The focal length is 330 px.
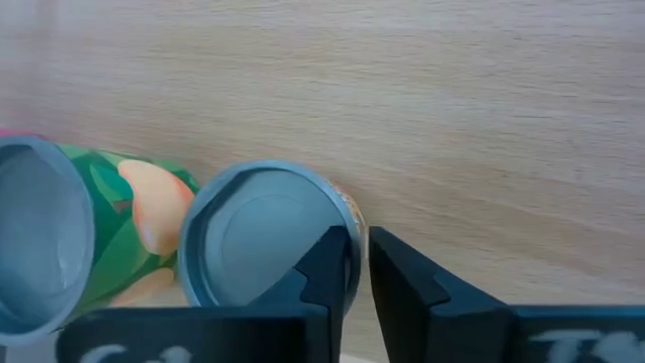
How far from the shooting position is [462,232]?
4.92 inches

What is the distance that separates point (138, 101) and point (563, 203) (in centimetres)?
19.9

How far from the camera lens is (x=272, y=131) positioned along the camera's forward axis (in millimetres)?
149

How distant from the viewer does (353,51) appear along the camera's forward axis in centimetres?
14.0

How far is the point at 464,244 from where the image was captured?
12.4 cm

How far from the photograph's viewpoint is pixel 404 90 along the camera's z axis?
0.13 meters

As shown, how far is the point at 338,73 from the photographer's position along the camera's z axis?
142mm

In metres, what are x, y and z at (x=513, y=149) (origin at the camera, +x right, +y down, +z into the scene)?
(0.070, -0.013, 0.121)

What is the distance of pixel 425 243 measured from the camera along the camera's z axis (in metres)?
0.13

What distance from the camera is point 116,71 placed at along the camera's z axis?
0.18 metres

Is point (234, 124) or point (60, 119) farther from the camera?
point (60, 119)

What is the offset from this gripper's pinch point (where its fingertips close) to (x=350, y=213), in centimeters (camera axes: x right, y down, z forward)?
(-0.3, -1.1, -1.3)

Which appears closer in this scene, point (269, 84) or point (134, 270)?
point (134, 270)

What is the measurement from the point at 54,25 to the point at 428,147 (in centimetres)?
22.6

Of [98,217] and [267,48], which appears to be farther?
[267,48]

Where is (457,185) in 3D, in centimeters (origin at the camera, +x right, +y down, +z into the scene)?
(5.1, 0.0, 12.6)

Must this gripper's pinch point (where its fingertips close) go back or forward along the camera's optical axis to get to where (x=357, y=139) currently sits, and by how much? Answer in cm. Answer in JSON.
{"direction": "forward", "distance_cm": 2.8}

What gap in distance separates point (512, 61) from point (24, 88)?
0.26m

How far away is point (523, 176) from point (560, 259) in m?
0.03

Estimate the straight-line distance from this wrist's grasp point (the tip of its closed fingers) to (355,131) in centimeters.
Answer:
5.1

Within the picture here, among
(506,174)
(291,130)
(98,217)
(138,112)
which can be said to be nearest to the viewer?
(98,217)

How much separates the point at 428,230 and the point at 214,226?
0.08 meters

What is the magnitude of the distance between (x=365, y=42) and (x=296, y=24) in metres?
0.03

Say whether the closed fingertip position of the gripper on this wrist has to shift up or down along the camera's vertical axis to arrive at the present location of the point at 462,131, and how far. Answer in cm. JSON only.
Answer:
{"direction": "up", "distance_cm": 4.0}

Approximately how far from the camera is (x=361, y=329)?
0.440ft

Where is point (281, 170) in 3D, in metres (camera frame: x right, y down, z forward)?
(-0.014, -0.004, 0.102)

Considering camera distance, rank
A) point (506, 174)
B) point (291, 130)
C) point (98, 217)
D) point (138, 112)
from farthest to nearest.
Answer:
point (138, 112) → point (291, 130) → point (506, 174) → point (98, 217)
